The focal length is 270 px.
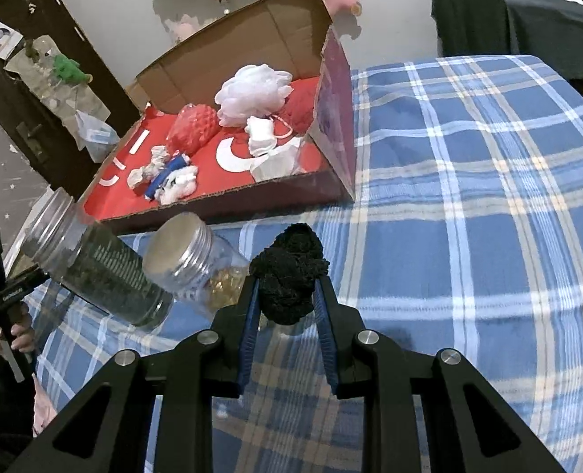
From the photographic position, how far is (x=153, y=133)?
0.420 m

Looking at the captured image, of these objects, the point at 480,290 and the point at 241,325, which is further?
the point at 480,290

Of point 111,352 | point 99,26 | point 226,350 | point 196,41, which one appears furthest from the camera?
point 99,26

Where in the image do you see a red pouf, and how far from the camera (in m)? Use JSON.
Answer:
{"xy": [192, 134], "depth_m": 0.324}

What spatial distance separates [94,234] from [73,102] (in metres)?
1.557

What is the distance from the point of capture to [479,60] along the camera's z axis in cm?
23.2

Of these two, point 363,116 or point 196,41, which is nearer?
point 363,116

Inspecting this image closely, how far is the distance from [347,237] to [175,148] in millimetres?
276

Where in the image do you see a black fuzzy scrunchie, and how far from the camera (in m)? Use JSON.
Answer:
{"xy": [290, 276], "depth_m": 0.115}

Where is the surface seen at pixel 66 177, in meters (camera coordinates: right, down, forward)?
(-1.194, -0.285, 1.071)

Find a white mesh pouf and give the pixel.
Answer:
(254, 94)

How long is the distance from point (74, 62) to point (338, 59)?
1.639m

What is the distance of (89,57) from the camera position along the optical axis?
1.082 meters

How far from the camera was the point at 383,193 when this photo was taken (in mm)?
187

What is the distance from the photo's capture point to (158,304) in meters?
0.200

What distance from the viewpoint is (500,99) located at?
185 mm

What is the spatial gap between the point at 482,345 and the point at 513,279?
4.1 cm

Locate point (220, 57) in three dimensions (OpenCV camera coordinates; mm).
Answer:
(-108, -272, 345)

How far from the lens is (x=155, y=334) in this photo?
0.642ft

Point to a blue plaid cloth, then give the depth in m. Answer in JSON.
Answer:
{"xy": [488, 220], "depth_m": 0.139}

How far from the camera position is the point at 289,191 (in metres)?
0.188
